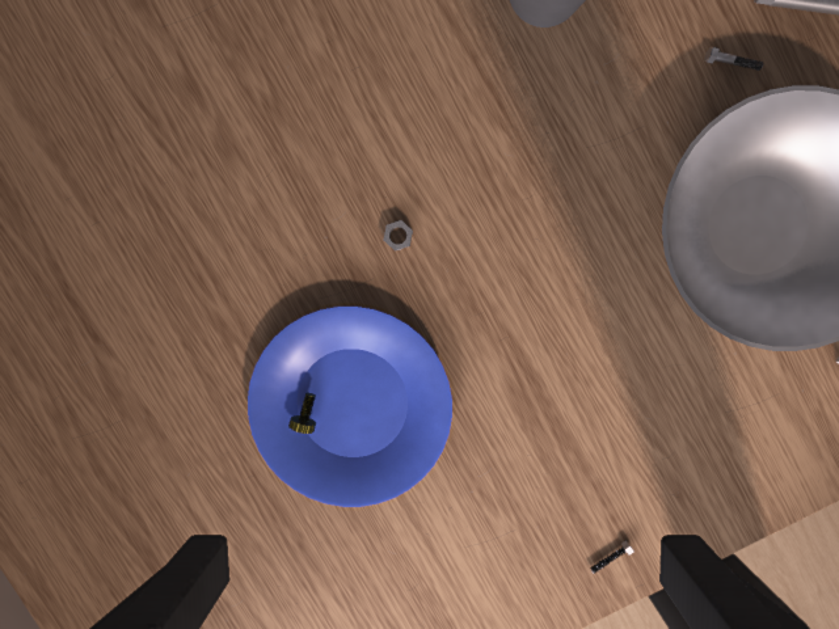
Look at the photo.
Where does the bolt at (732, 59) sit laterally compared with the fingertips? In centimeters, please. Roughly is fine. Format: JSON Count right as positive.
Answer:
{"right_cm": 20}
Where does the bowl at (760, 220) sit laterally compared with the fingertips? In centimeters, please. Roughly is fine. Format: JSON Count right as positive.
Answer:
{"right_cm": 23}
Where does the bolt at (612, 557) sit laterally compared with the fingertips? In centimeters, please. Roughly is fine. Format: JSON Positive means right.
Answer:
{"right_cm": 13}
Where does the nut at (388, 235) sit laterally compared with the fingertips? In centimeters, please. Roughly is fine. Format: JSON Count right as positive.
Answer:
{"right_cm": -4}
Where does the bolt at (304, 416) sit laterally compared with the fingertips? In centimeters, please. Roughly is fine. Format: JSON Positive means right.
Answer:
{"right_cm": -10}
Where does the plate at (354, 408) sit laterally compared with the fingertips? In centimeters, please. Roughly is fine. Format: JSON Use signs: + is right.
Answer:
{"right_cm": -6}
